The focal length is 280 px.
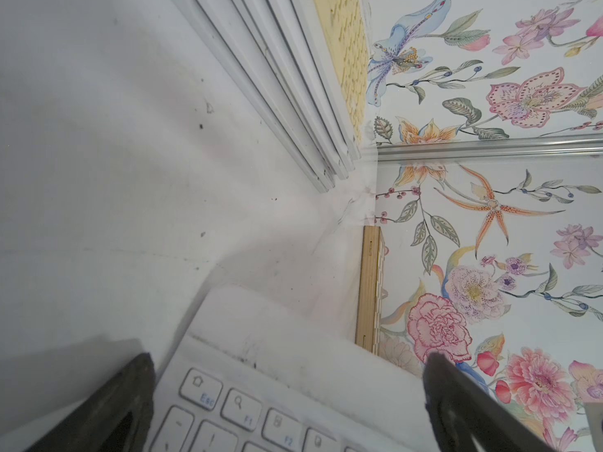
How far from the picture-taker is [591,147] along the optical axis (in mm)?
627

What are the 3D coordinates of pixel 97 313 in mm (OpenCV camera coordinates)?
(-60, 24, 79)

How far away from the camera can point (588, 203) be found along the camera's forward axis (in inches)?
24.62

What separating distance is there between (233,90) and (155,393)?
12.5 cm

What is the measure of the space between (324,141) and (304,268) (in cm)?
10.1

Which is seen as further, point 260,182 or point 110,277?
point 260,182

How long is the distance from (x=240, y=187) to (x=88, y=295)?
82mm

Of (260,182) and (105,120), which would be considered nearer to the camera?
(105,120)

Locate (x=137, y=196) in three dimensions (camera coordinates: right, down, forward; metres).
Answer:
(-0.054, -0.009, 0.088)

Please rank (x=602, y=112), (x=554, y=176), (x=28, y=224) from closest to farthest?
(x=28, y=224) → (x=602, y=112) → (x=554, y=176)

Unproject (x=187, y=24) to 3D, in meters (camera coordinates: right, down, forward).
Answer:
(-0.045, -0.075, 0.104)

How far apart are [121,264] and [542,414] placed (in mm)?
798

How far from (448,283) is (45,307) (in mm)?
746

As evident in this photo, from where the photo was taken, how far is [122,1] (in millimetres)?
79

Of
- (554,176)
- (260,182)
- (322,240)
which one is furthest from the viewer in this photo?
(554,176)

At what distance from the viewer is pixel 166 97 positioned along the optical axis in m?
0.097

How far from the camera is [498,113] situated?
603 mm

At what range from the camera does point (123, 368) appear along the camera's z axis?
85 mm

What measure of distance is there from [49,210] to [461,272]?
76.0cm

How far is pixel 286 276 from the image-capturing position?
0.204 meters

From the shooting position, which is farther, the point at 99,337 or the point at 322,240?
the point at 322,240

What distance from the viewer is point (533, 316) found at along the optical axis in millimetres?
614

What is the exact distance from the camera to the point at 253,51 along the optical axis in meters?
0.128
